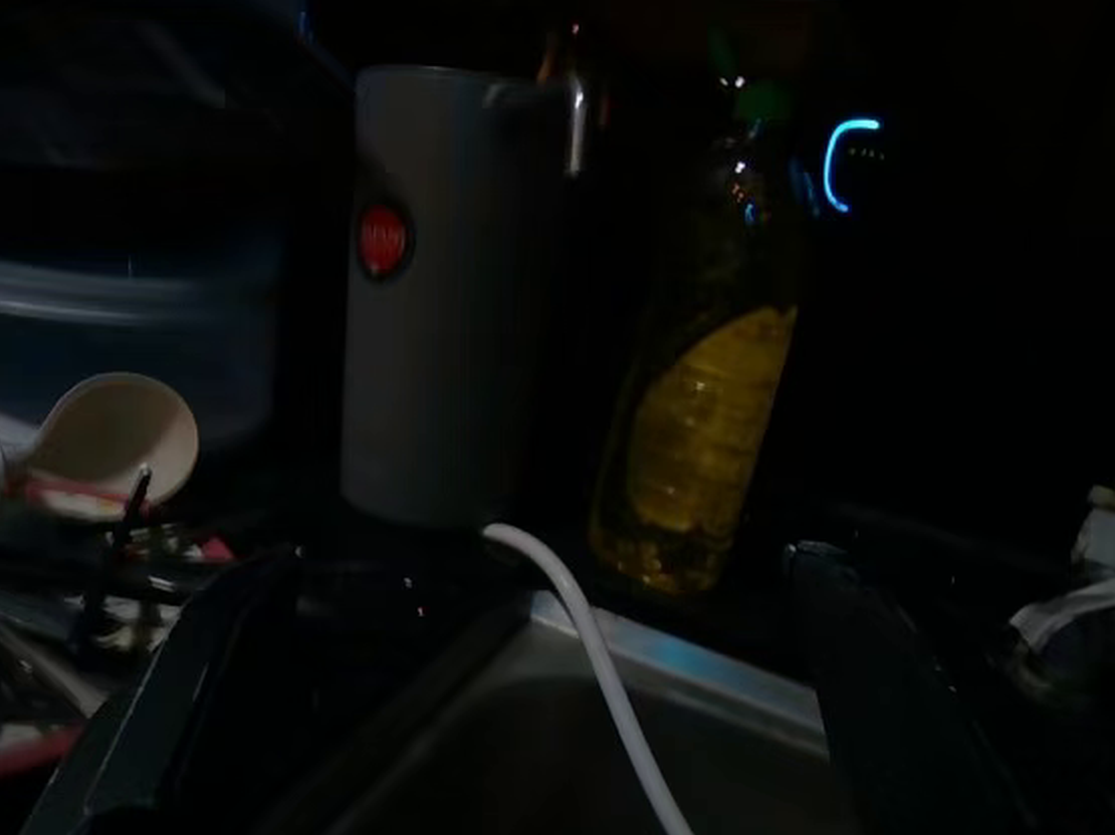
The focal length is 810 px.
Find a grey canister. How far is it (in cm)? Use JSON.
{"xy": [442, 284], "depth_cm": 42.1}
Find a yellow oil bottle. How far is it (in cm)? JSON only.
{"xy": [692, 420], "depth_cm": 44.7}
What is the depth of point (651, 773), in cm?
38.8
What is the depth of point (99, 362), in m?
0.475
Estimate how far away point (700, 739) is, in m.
0.406
